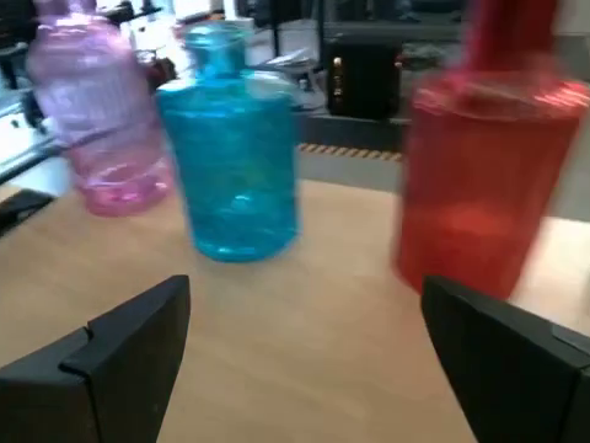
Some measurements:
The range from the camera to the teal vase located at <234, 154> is 17.4 centimetres.
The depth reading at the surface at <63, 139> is 22.8 centimetres.
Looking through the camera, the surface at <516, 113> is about 12.9 centimetres away.
